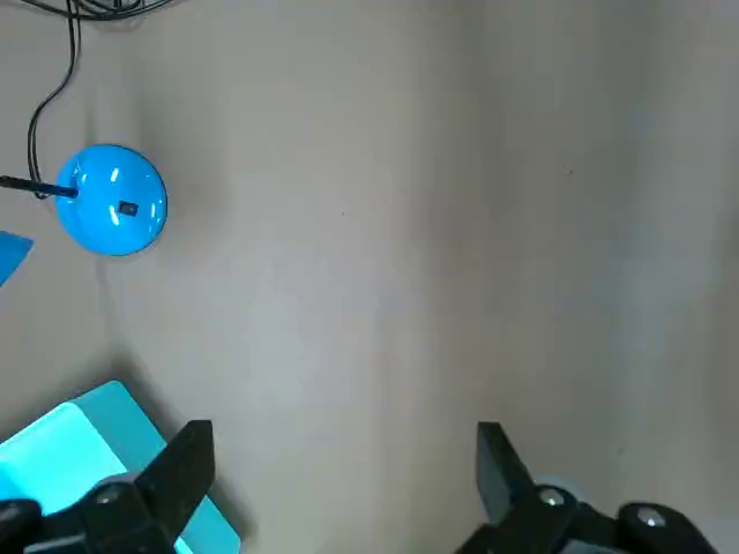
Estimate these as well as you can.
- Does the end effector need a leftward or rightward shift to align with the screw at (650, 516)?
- right
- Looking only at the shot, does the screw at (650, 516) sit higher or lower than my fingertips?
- lower
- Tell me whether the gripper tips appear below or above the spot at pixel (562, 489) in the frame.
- above
